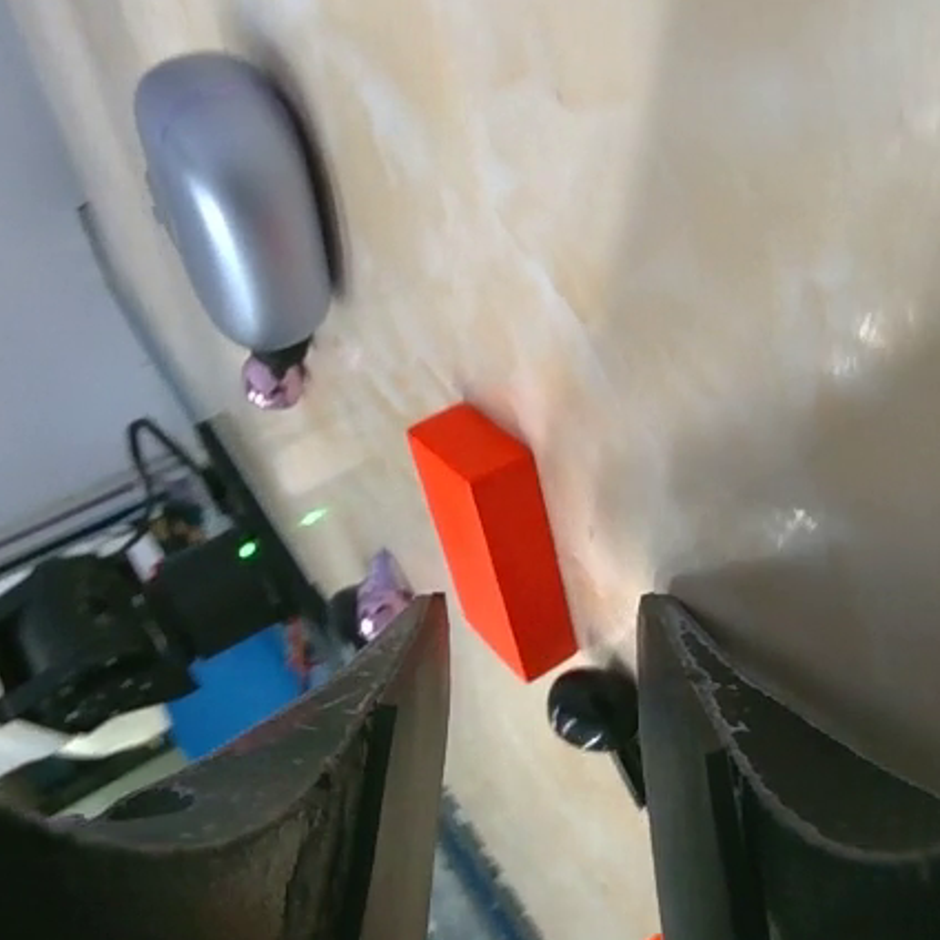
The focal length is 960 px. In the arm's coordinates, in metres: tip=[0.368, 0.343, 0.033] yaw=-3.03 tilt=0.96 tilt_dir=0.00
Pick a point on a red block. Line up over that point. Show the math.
Red block: pixel (493, 535)
Spot straight below the gripper: (626, 567)
Offset right in the picture ≈ -0.024 m
Offset up in the picture ≈ -0.007 m (measured parallel to the ground, though from here the point appears above the landing spot)
Picture right, in the arm's axes = (cos(yaw), sin(yaw)) = (cos(-3.03), sin(-3.03)) = (-0.994, -0.111)
Picture up, in the arm's axes = (-sin(yaw), cos(yaw)) = (0.111, -0.994)
Move = offset right * picture right + offset up * picture up = -0.024 * (-0.994, -0.111) + (-0.007) * (0.111, -0.994) = (0.023, 0.010) m
New position = tip + move = (0.368, 0.343) + (0.023, 0.010) = (0.391, 0.353) m
Distance to move = sqrt(0.023^2 + 0.010^2) = 0.025 m
Lined up already (within 0.02 m)? 0.025 >= 0.02, so no
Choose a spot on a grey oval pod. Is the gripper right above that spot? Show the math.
Grey oval pod: pixel (231, 193)
Spot straight below the gripper: (626, 567)
Offset right in the picture ≈ -0.096 m
Offset up in the picture ≈ 0.030 m
Picture right, in the arm's axes = (cos(yaw), sin(yaw)) = (cos(-3.03), sin(-3.03)) = (-0.994, -0.111)
Picture up, in the arm's axes = (-sin(yaw), cos(yaw)) = (0.111, -0.994)
Move = offset right * picture right + offset up * picture up = -0.096 * (-0.994, -0.111) + 0.030 * (0.111, -0.994) = (0.099, -0.019) m
New position = tip + move = (0.368, 0.343) + (0.099, -0.019) = (0.467, 0.324) m
Distance to move = sqrt(0.099^2 + (-0.019)^2) = 0.101 m
Lined up (within 0.02 m)? 0.101 >= 0.02, so no
